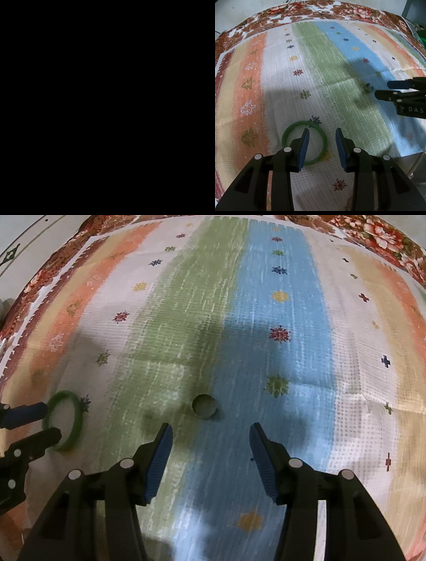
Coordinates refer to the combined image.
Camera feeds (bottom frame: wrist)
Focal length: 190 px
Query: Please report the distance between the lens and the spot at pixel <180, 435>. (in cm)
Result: 14.9 centimeters
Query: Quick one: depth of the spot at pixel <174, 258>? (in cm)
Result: 24.2 centimeters
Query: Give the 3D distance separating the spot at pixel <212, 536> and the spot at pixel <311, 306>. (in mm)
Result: 256 millimeters
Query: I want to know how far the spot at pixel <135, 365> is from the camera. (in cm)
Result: 17.7 centimeters
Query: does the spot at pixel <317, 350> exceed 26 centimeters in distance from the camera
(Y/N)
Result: N
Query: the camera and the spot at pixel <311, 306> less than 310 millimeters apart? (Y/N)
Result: Y
